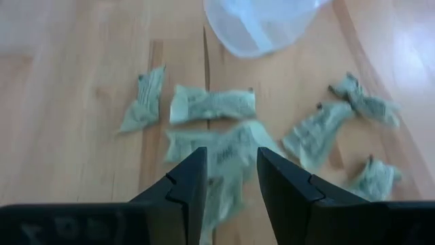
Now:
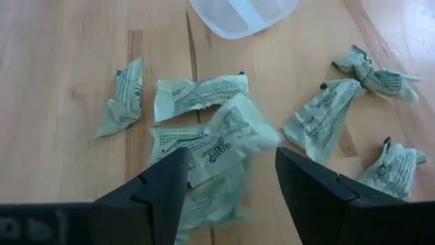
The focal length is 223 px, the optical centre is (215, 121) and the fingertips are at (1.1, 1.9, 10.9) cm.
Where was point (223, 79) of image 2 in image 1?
[234, 94]
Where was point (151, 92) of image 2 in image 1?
[167, 96]
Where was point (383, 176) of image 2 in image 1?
[364, 188]
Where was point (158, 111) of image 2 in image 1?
[173, 114]
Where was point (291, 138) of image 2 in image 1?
[288, 148]
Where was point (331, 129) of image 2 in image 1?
[323, 144]
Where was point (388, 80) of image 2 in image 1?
[374, 107]
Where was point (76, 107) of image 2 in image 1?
[99, 104]
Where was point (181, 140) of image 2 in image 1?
[194, 143]
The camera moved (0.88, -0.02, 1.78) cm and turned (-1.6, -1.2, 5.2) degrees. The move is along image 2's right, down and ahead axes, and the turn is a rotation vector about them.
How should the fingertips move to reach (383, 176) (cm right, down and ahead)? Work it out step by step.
Match in image 1: (364, 188)
Lens distortion: small
Corrected for the turn = (364, 188) rotated by (1.6, 1.2, -5.2) degrees = (375, 168)
Shift in x = 375 − 383 = -8 px, too small to triangulate
Estimated depth ≈ 11.0 cm
Right of the camera = (x − centre x) × depth ÷ focal length = (383 − 215) × 11.0 ÷ 223 = 8.3 cm
Down from the camera = (y − centre y) × depth ÷ focal length = (176 − 121) × 11.0 ÷ 223 = 2.7 cm
From the fingertips = (right, down, depth) − fingertips = (8.3, 2.7, 11.0) − (1.1, 1.9, 10.9) = (7.2, 0.8, 0.1) cm
Is that point where the fingertips would close? no
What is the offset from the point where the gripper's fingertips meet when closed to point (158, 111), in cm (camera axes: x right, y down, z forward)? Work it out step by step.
Match in image 1: (173, 114)
Lens distortion: small
Corrected for the turn = (173, 114) rotated by (1.6, 1.2, -5.2) degrees = (177, 111)
Shift in x = 177 − 158 = 19 px
Pixels from centre = 177 − 215 = -38 px
Depth = (focal length × move right − pixels from centre × move ahead) ÷ shift = (223 × 0.88 − (-38) × 1.78) ÷ 19 = (196.24 − (-67.64)) ÷ 19 = 263.88 ÷ 19 = 13.9 cm
Right of the camera = (x − centre x) × depth ÷ focal length = (158 − 215) × 13.9 ÷ 223 = -3.6 cm
Down from the camera = (y − centre y) × depth ÷ focal length = (111 − 121) × 13.9 ÷ 223 = -0.6 cm
From the fingertips = (right, down, depth) − fingertips = (-3.6, -0.6, 13.9) − (1.1, 1.9, 10.9) = (-4.7, -2.5, 3.0) cm
Is that point where the fingertips would close? no
